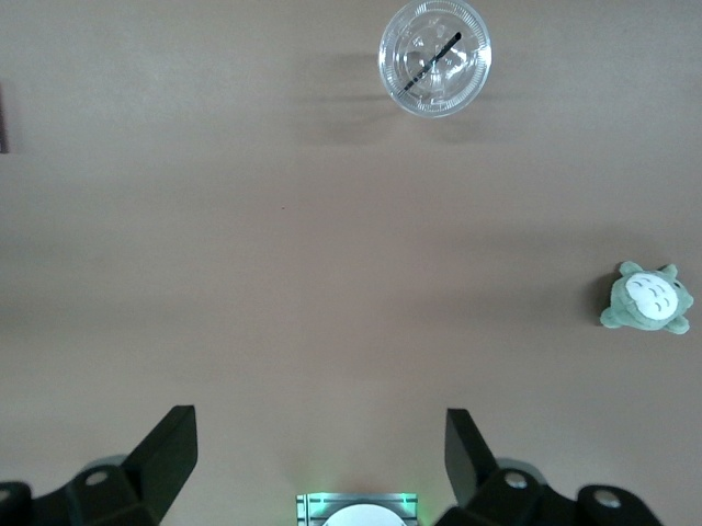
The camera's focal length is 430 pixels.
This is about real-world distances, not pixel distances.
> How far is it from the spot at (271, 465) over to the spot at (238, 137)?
Straight line: 47.9 cm.
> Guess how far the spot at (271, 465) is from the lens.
About 64.4 cm from the camera.
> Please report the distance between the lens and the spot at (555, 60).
Roughly 49.6 cm.
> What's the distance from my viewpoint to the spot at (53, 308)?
Roughly 57.9 cm.
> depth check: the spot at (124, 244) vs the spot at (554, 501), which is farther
The spot at (124, 244) is further away.
